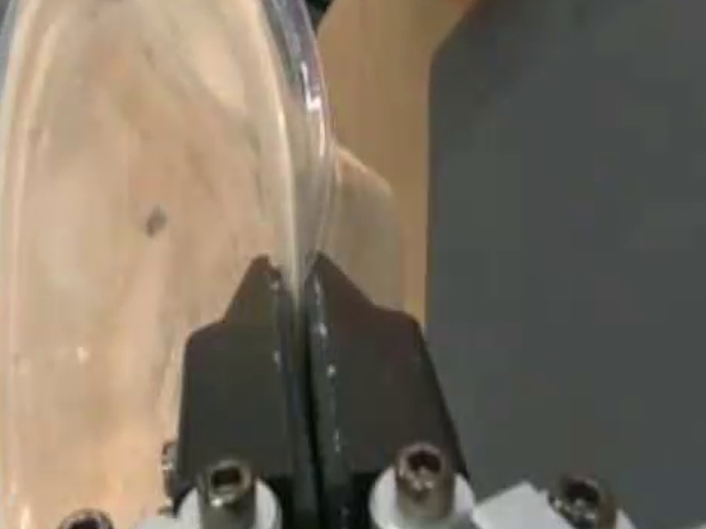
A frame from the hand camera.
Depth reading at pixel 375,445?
Relative to the camera, pixel 375,445 sits at a depth of 102 mm.
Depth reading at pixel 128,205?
Relative to the camera, pixel 128,205 sits at a depth of 178 mm.
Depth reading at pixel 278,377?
Relative to the camera, pixel 278,377 sits at a depth of 111 mm.
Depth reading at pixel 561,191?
Relative to the camera, pixel 561,191 sits at a depth of 521 mm.
